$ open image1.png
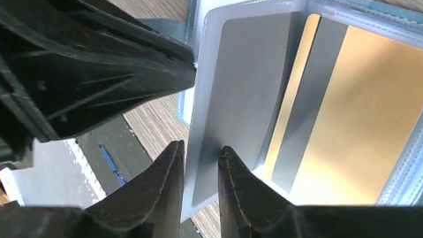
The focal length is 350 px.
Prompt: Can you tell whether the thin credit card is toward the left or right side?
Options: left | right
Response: right

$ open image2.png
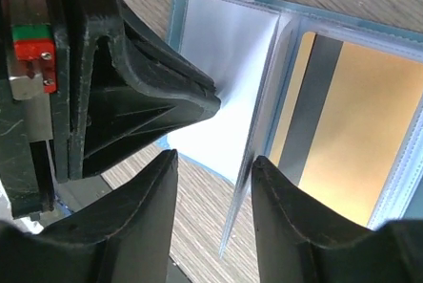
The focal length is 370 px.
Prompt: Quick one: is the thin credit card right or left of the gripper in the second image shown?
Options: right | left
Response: right

